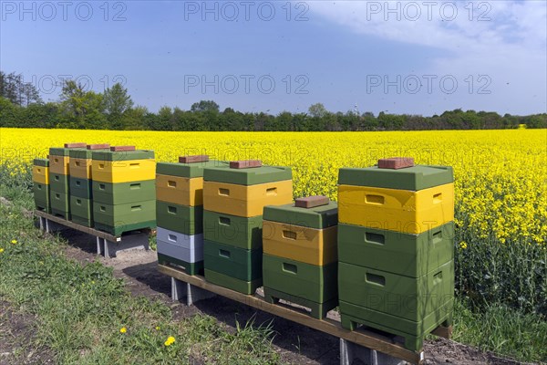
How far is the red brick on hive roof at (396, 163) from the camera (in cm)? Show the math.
Edge pixels: (377, 163), (414, 163)
Real size ≈ 33.5 cm
Apparent size = 414 - 377 = 37 px
Focal length ≈ 440 px
Distance = focal length × real size / apparent size = 440 × 33.5 / 37 = 398.4 cm
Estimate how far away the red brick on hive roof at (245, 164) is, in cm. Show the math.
Edge pixels: (229, 165), (262, 162)
Real size ≈ 38.8 cm
Apparent size = √((262 - 229)² + (165 - 162)²) = 33 px
Distance = focal length × real size / apparent size = 440 × 38.8 / 33 = 517.3 cm
